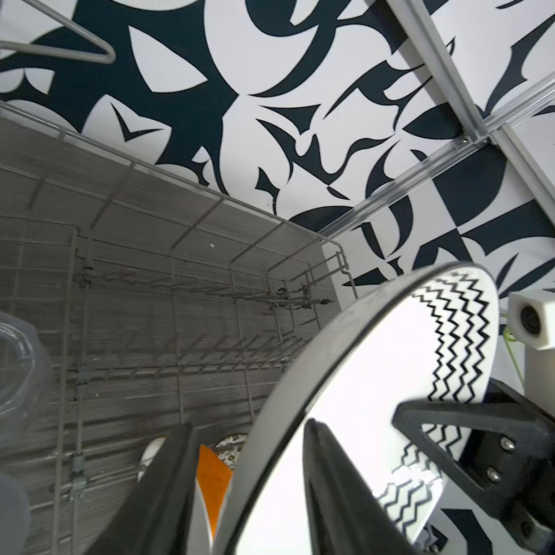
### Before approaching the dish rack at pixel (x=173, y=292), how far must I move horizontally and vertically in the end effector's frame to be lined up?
To line the gripper up with the dish rack at pixel (x=173, y=292) in its own frame, it should move 10.6 cm to the left and 15.0 cm down.

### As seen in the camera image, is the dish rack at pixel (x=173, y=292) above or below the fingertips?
The dish rack at pixel (x=173, y=292) appears above the fingertips in the camera image.

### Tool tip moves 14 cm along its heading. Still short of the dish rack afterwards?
Yes.

